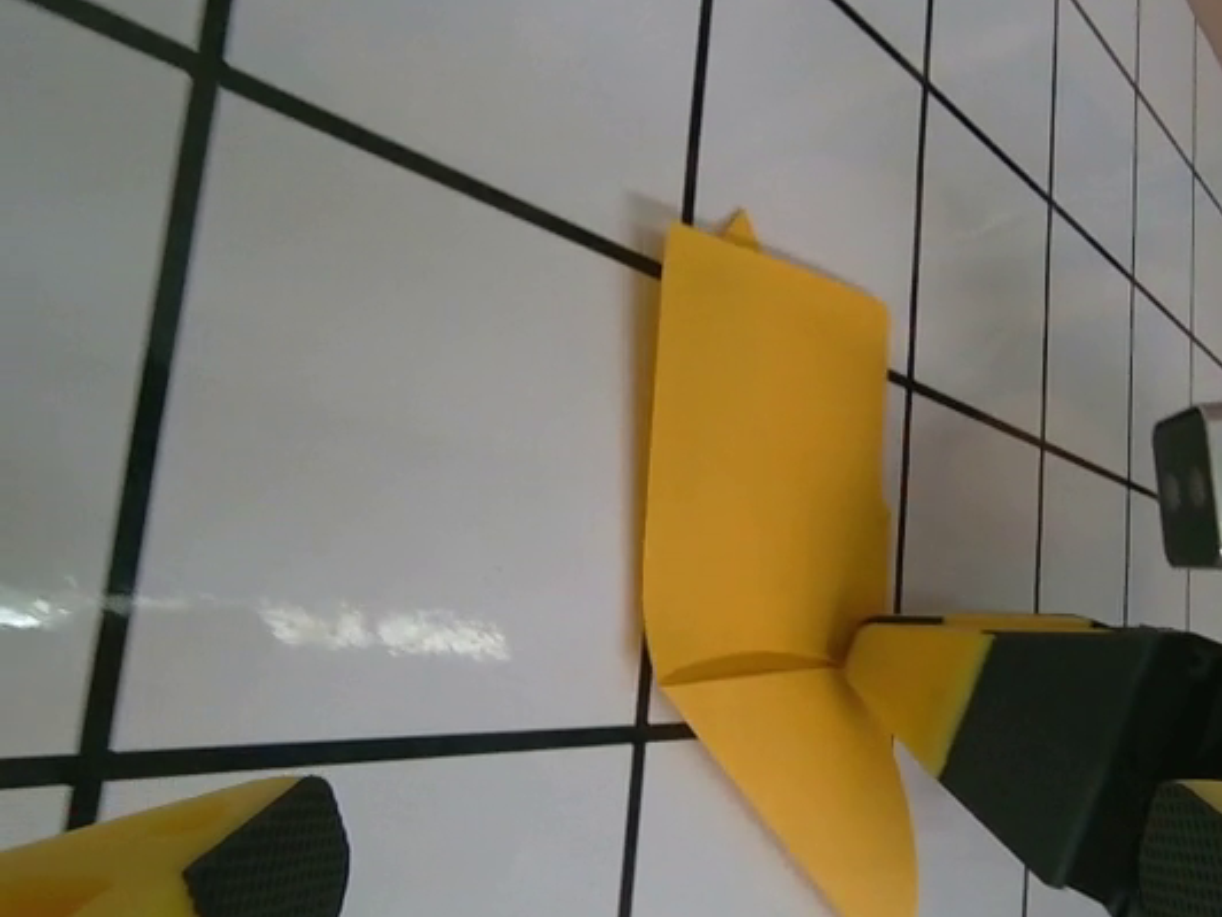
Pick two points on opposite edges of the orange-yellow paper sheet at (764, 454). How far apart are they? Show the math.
Physical span: about 15.1 cm
Edges: (752, 232), (786, 849)
Span in the image = sqrt((786 - 752)^2 + (849 - 232)^2) = 618 px
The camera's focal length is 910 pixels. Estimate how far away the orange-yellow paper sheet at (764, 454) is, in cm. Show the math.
Depth = focal length * physical span / span in the image = 910 * 15.1 / 618 = 22.2 cm
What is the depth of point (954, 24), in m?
0.307
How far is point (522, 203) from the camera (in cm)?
17.4
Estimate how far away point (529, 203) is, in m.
0.175
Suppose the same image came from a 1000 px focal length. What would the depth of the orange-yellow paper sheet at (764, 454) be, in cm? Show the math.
Depth = focal length * physical span / span in the image = 1000 * 15.1 / 618 = 24.4 cm
